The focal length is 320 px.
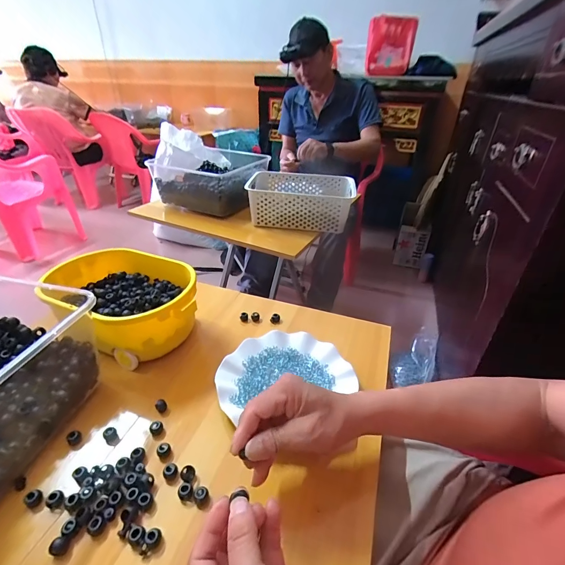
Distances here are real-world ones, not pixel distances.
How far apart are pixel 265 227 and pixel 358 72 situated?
1.897 meters

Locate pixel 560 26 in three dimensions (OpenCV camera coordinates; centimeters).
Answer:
(54.1, -49.8, 62.1)

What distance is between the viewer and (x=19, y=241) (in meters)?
1.714

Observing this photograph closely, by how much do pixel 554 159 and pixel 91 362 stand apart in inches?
29.49

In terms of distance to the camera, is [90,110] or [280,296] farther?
[90,110]

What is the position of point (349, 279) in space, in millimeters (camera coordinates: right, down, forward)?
(340, -18, 1614)

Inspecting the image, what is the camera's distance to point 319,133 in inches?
56.27

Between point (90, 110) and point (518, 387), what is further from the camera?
point (90, 110)

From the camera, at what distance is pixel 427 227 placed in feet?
5.259

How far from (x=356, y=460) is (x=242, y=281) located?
3.034 ft

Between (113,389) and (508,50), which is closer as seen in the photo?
(113,389)

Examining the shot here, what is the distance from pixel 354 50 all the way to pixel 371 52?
0.490 ft

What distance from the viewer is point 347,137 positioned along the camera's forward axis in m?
1.400

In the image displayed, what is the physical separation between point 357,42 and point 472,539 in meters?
2.208

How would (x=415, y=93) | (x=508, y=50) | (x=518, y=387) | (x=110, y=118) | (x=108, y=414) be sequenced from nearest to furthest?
(x=518, y=387), (x=108, y=414), (x=508, y=50), (x=415, y=93), (x=110, y=118)

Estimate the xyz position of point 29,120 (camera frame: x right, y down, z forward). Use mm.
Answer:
(-1639, -1050, 2067)

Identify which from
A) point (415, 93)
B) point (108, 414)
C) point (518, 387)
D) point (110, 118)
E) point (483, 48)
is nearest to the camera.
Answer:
point (518, 387)

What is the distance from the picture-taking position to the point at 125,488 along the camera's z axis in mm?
333

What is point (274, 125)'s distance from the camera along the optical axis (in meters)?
1.773

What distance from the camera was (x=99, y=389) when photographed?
443mm

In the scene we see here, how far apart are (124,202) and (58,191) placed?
0.655 metres

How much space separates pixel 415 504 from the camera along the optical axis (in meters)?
0.389

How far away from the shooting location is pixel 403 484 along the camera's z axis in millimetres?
415
